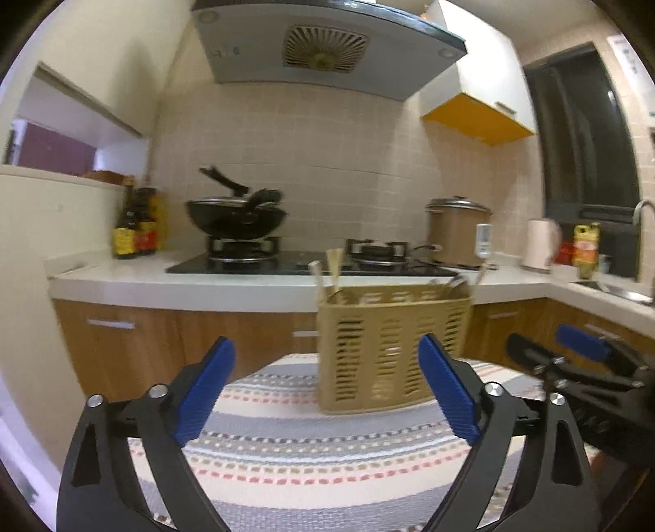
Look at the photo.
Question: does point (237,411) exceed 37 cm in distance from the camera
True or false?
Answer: false

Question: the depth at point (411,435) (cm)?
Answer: 22.4 cm

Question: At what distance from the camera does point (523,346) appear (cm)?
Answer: 11.5 cm

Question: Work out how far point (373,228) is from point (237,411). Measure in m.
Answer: 0.925 m

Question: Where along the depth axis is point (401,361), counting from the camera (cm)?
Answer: 25.9 cm

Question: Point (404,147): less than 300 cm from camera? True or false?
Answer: true

